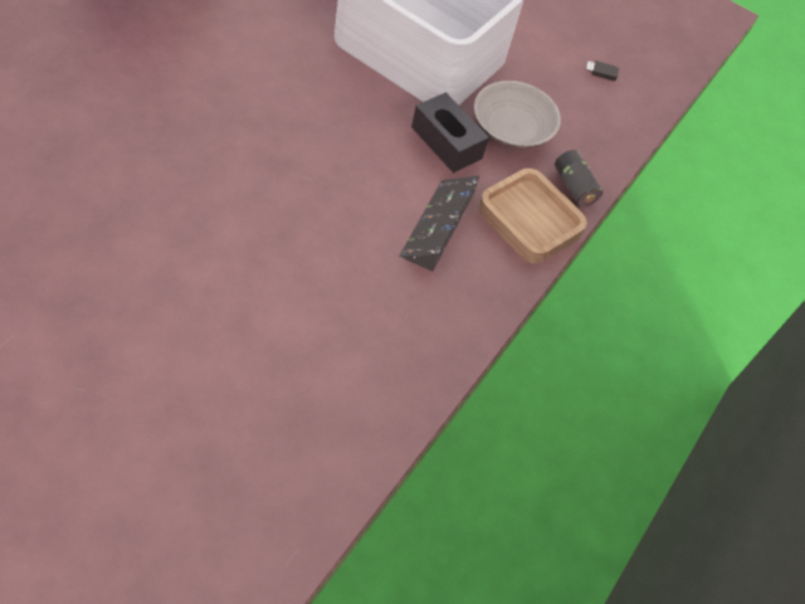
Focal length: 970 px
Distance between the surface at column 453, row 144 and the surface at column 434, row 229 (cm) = 11.4
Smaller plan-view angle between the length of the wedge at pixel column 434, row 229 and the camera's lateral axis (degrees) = 66
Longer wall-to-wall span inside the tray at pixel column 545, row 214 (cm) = 8.9
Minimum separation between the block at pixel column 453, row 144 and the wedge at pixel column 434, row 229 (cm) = 1.6
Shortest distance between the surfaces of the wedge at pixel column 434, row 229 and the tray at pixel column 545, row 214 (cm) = 1.1
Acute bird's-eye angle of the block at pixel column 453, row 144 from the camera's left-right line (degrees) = 53
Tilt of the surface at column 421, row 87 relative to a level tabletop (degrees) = 90
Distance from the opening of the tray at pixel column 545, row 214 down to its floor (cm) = 1.3
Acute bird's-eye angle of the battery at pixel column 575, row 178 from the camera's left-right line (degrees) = 69
